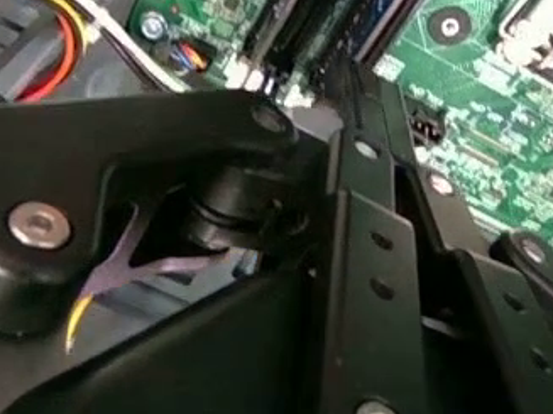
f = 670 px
Measured in 3D, the distance from the spot at pixel [76, 139] to the spot at pixel [372, 196] is two inches.
The real-world distance between the spot at pixel [46, 201] and the spot at pixel [411, 318] is approximately two inches.
The z-distance from the camera to the spot at pixel [76, 139] is four inches.
The spot at pixel [372, 196] sits deeper in the scene than the spot at pixel [257, 315], by one inch.
Relative to the camera, the spot at pixel [411, 318] sits at a depth of three inches.
The depth at the spot at pixel [58, 130] is four inches.
Comparing the spot at pixel [501, 157] with the spot at pixel [46, 201], the nearer to the camera is the spot at pixel [46, 201].
Between the spot at pixel [501, 157] and the spot at pixel [58, 130], the distance is six inches.
